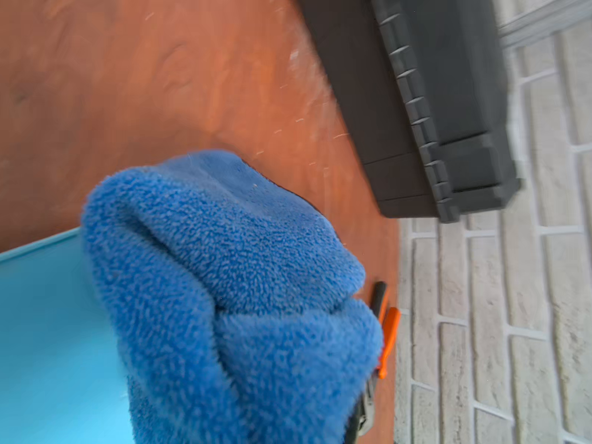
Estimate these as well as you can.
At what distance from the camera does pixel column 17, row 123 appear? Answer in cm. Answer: Pixel column 17, row 123 lies at roughly 13.3 cm from the camera.
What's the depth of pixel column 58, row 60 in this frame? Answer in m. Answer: Pixel column 58, row 60 sits 0.149 m from the camera.
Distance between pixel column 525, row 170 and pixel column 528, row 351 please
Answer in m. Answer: A straight line from pixel column 525, row 170 to pixel column 528, row 351 would be 0.256 m long.
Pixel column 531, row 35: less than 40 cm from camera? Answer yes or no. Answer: No
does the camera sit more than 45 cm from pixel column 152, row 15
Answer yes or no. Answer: No
